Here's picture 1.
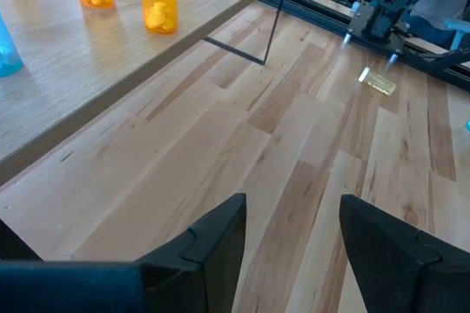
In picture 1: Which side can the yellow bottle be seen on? Left.
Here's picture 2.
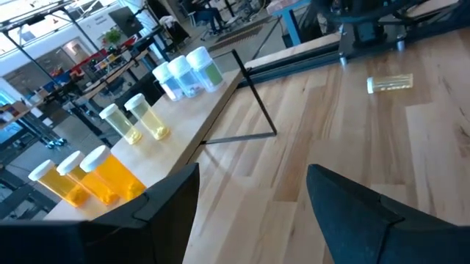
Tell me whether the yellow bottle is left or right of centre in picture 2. Left.
